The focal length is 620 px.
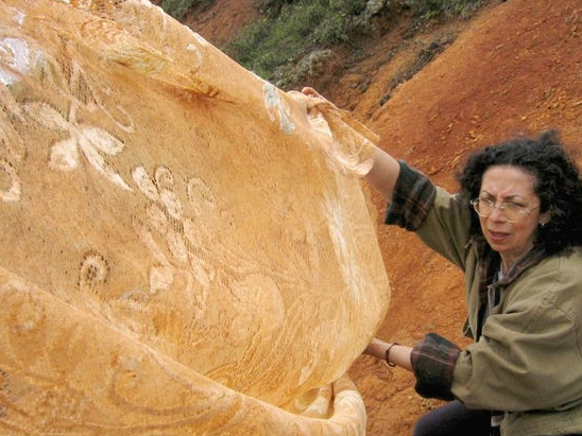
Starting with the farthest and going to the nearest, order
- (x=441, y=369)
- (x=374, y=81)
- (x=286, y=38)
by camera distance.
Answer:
(x=286, y=38), (x=374, y=81), (x=441, y=369)

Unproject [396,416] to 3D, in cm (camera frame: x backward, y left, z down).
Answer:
(-252, -43, 80)

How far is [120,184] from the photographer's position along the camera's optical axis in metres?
0.88

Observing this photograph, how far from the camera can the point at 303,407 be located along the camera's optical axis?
1096 mm

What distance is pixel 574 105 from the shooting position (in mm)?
3689

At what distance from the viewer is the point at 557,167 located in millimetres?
1454

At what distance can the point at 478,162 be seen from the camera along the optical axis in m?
1.60

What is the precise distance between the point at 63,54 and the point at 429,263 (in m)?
2.74

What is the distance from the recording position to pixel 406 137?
471cm

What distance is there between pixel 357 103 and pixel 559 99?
259 centimetres

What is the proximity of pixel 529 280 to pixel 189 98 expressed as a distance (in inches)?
32.6

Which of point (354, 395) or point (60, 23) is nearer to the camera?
point (60, 23)

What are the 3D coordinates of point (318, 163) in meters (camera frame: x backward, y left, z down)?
(-1.28, -0.06, -0.11)

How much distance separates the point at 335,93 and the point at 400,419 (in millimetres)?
4571

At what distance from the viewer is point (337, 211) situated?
130 cm

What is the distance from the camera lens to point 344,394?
1146 mm

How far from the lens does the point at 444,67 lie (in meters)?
5.19

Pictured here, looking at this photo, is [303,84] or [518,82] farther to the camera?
[303,84]

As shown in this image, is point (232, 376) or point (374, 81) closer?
point (232, 376)

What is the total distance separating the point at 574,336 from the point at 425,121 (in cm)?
355

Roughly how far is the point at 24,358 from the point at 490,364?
100cm

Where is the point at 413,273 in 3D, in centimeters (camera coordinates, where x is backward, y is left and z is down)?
(-340, -67, 30)

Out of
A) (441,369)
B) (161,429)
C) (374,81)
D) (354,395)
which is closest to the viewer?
(161,429)
